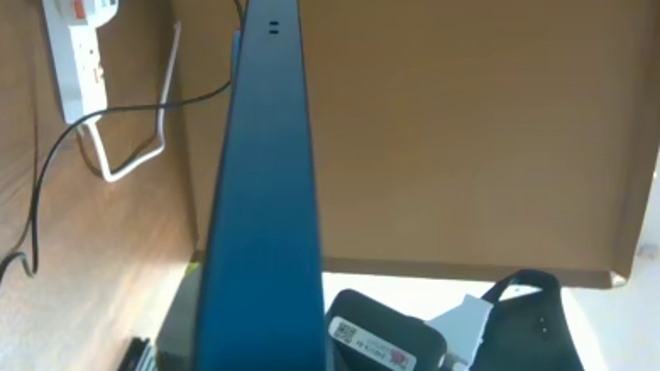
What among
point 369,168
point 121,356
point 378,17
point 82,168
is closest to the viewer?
point 82,168

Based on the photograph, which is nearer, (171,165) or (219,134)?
(171,165)

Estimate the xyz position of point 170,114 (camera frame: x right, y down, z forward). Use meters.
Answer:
(-0.264, -0.117, 0.883)

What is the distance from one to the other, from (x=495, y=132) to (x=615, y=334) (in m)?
2.579

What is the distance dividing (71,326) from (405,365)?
48.5cm

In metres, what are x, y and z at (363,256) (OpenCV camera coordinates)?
(0.059, 0.131, 1.049)

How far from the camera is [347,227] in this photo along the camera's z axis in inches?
40.37

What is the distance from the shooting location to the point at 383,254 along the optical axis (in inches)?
41.16

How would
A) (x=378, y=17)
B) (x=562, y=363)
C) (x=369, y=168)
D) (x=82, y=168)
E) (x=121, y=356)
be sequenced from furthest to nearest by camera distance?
1. (x=369, y=168)
2. (x=378, y=17)
3. (x=121, y=356)
4. (x=82, y=168)
5. (x=562, y=363)

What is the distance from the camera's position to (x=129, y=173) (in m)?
0.715

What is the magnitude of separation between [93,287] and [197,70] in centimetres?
44.1

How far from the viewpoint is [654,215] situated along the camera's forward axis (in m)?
2.792

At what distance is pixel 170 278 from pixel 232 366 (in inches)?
33.82

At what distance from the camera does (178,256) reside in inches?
36.97

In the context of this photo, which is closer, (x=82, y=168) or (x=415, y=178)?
(x=82, y=168)

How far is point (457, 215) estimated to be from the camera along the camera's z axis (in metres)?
1.005

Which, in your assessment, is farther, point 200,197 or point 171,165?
point 200,197

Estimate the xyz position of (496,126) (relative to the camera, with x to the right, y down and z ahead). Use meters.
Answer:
(0.274, -0.099, 0.933)

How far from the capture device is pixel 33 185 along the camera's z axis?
0.482 meters

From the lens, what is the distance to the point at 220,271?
84mm

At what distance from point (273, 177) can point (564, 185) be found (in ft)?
3.145

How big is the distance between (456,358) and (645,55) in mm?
852

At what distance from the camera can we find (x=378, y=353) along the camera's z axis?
0.633 ft
